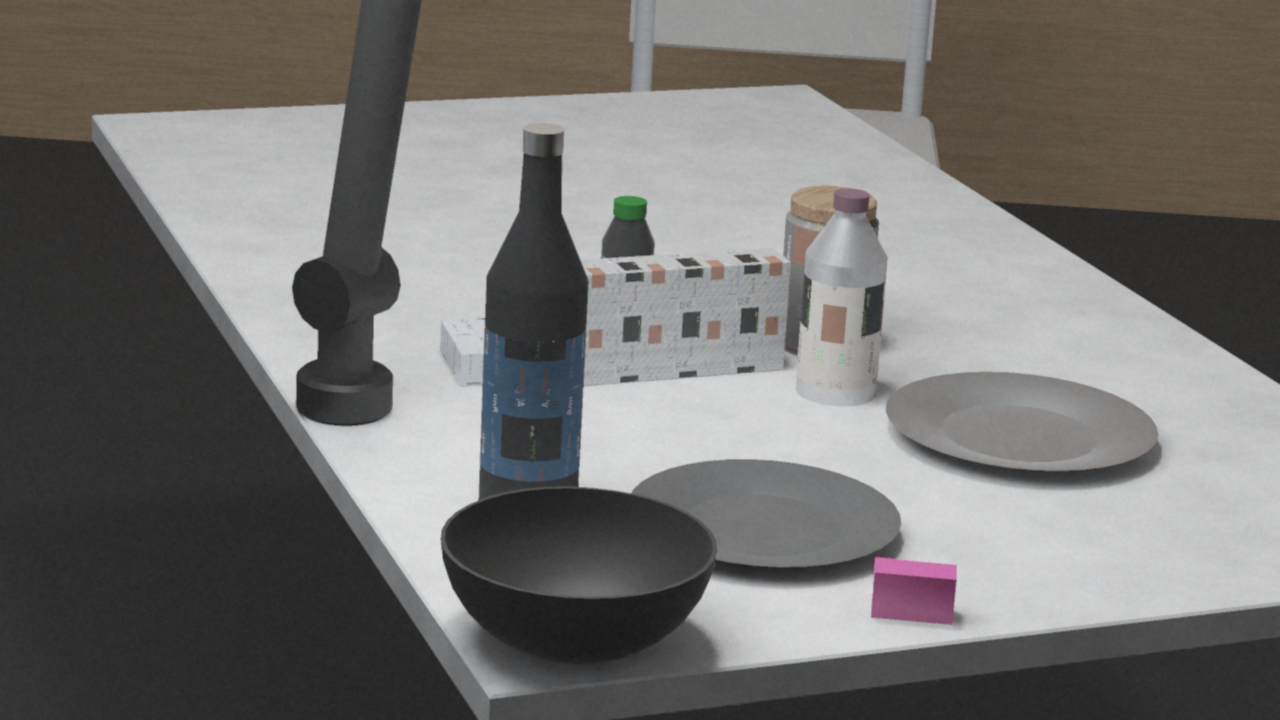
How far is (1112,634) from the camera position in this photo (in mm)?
2038

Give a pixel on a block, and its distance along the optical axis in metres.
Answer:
[914, 591], 2.011 metres

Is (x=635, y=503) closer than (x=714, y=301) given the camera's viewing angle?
Yes

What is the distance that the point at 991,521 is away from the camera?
86.53 inches

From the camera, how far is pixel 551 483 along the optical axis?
6.973 ft

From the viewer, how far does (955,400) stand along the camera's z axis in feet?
7.947

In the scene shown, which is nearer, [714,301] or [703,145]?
[714,301]

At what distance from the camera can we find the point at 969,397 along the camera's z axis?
243.1cm

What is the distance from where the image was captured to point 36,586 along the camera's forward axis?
3.467 metres

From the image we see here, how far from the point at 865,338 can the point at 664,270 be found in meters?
0.180

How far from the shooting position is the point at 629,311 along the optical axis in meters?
2.420

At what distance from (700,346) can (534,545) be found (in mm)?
475

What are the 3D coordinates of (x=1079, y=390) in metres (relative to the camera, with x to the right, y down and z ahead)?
(0.377, 0.026, 2.443)

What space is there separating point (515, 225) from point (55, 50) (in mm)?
3345

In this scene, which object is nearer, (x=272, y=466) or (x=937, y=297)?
(x=937, y=297)

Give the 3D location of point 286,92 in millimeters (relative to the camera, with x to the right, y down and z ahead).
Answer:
(-651, -492, 5248)

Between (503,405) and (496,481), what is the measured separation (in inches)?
2.44

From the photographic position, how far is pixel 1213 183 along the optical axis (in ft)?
17.093
